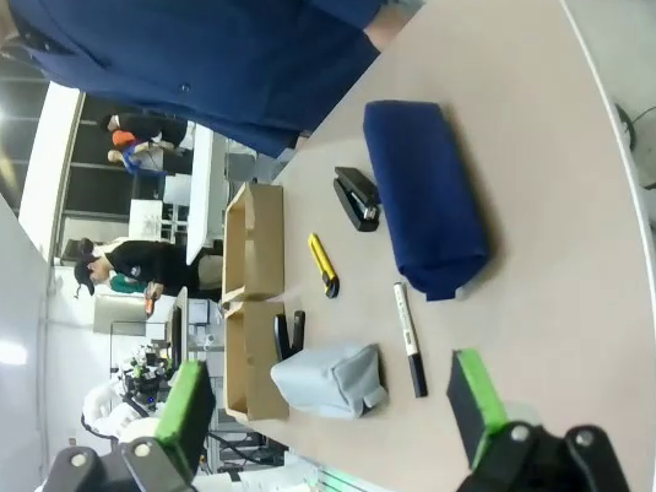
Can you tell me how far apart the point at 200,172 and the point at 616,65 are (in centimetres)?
190.6

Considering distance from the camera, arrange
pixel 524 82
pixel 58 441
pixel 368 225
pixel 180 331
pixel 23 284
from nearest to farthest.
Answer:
pixel 524 82, pixel 368 225, pixel 180 331, pixel 23 284, pixel 58 441

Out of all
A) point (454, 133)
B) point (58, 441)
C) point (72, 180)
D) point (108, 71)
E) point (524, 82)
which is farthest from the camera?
point (72, 180)

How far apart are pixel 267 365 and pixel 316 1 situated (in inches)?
26.15

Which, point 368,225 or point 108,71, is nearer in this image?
point 368,225

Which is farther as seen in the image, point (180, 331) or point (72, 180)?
point (72, 180)

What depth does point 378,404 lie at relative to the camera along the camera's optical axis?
547 mm

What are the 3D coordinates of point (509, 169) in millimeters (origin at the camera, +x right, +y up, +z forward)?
(168, 70, 381)

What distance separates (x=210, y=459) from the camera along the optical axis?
2306 millimetres

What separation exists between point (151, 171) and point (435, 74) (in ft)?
17.681

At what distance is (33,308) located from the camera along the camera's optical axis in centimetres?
455.4

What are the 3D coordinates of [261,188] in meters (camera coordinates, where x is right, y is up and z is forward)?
(-0.141, 0.124, 0.933)

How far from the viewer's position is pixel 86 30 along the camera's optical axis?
57.7 cm

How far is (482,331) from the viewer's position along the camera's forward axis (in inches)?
15.65

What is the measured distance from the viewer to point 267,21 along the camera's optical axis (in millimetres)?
633

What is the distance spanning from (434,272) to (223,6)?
51.0 centimetres

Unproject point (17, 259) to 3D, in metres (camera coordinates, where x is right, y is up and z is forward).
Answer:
(-3.297, -0.143, 3.894)

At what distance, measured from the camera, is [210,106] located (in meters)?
0.743

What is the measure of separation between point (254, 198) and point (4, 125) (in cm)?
607.7

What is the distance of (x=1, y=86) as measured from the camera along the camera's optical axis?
4700mm

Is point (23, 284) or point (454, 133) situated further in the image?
point (23, 284)

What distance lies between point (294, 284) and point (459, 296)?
46.5cm

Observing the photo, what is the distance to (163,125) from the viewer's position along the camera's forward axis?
13.565ft
